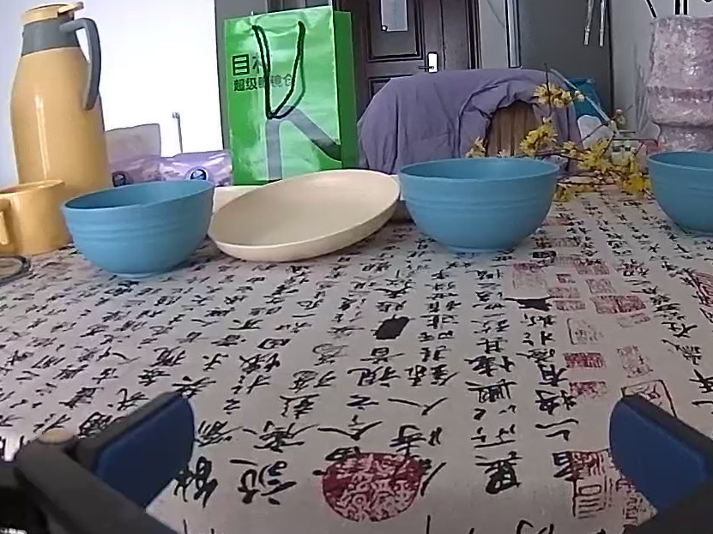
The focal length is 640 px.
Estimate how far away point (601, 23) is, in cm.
312.0
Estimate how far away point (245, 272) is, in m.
0.543
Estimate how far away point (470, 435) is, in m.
0.272
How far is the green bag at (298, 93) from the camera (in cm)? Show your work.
True span ≈ 18.8 cm
Edges: (226, 99), (354, 90)
Apparent span = √((354 - 226)² + (99 - 90)²) = 128 px
Depth = focal length × true span / apparent span = 640 × 18.8 / 128 = 94.0 cm
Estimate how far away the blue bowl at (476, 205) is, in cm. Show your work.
True span ≈ 12.4 cm
Edges: (407, 205), (550, 205)
Apparent span = 550 - 407 = 143 px
Depth = focal length × true span / apparent span = 640 × 12.4 / 143 = 55.5 cm
